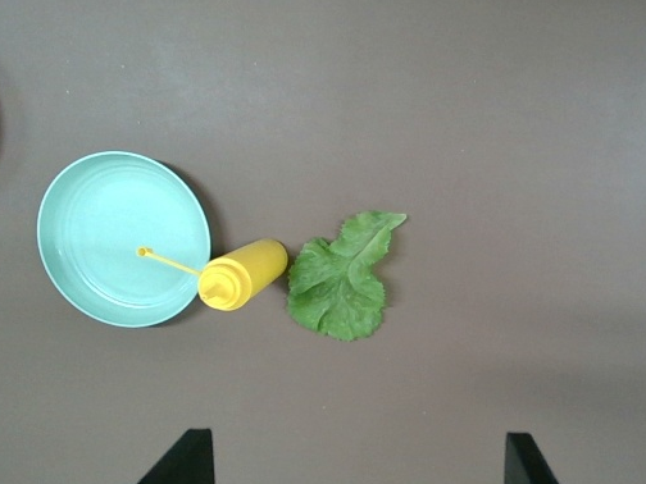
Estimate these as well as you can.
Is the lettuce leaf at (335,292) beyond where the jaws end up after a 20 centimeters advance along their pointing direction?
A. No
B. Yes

B.

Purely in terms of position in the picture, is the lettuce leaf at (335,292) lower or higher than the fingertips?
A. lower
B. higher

B.

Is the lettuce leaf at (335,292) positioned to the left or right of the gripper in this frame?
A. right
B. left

B.

